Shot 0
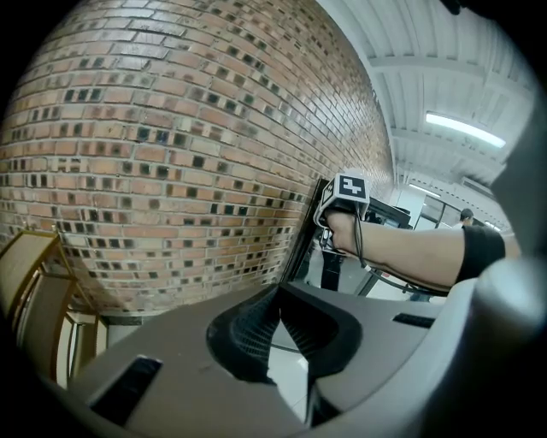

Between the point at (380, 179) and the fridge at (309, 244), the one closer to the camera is the fridge at (309, 244).
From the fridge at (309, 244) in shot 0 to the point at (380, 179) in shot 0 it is 276.6 centimeters.
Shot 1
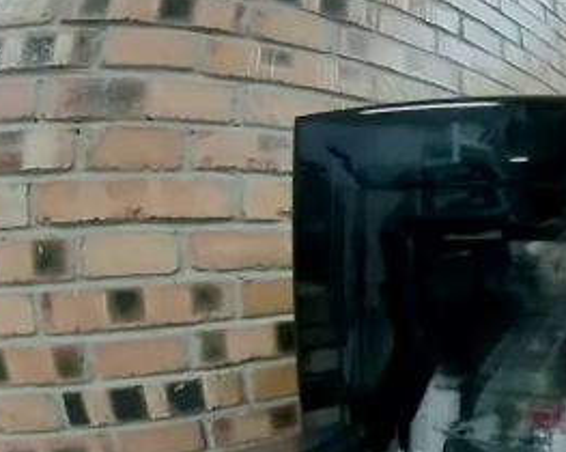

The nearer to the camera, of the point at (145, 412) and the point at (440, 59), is the point at (145, 412).
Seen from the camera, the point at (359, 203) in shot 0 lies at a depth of 21.1 centimeters.
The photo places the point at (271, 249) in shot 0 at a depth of 88.7 centimeters.
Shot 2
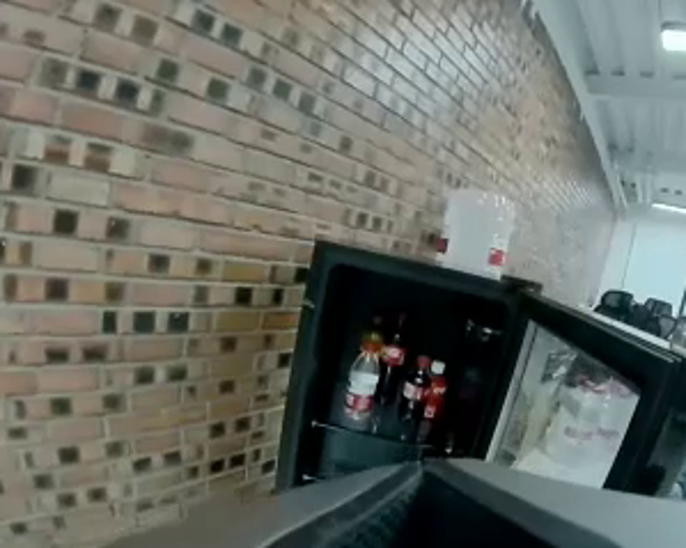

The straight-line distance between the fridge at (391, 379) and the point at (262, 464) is 53.0 centimeters.
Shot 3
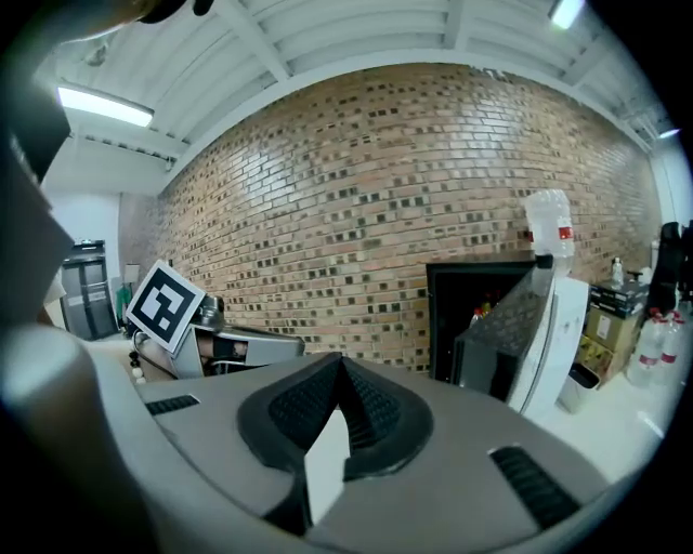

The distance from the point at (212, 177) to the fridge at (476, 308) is 206.6 centimeters.
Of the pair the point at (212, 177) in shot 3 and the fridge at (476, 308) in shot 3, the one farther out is the point at (212, 177) in shot 3.
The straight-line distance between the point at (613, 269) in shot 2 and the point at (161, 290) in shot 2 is 577.1 centimeters.
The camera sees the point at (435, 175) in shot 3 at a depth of 73.7 centimeters.
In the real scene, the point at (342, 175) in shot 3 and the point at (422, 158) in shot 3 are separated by 46.0 centimeters, point to point.
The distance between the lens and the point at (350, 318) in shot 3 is 93.7 centimeters.
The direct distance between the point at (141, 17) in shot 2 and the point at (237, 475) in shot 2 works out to 112.5 centimeters.
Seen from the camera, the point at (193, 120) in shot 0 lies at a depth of 35.2 centimeters.
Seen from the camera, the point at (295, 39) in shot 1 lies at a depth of 44.7 centimeters.
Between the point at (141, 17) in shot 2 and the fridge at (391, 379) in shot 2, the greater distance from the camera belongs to the fridge at (391, 379) in shot 2.
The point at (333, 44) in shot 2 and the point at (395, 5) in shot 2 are 28.1 centimeters apart.
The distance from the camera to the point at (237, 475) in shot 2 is 94.0 centimeters.
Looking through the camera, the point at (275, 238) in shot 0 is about 86.7 centimeters away.
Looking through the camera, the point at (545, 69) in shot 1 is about 58.0 centimeters away.
